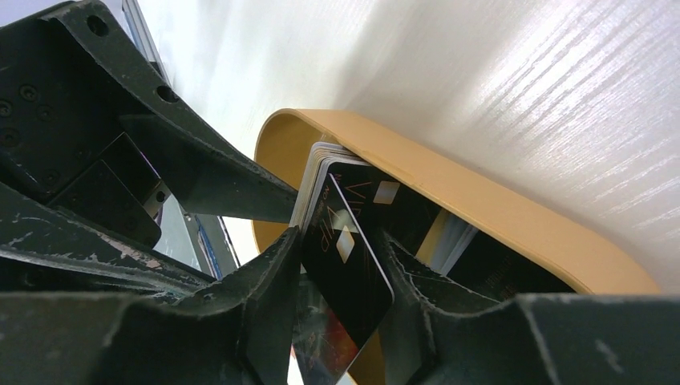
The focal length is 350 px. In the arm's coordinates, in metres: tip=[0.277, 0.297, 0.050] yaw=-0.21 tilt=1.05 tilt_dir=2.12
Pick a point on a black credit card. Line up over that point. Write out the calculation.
Black credit card: pixel (341, 265)
Where the gripper would land: (334, 232)
Error right in the picture ≈ 0.028 m
Error up in the picture ≈ 0.000 m
Picture right, in the arm's axes = (cos(yaw), sin(yaw)) = (cos(-0.21), sin(-0.21)) = (0.978, -0.208)
Picture up, in the arm's axes = (-sin(yaw), cos(yaw)) = (0.208, 0.978)
Move = error right × picture right + error up × picture up = 0.028 × (0.978, -0.208) + 0.000 × (0.208, 0.978) = (0.027, -0.006) m
Goal = tip + move = (0.277, 0.297) + (0.027, -0.006) = (0.304, 0.291) m
Distance to move = √(0.027² + (-0.006)²) = 0.028 m
Lined up already (within 0.02 m)? 0.028 ≥ 0.02, so no
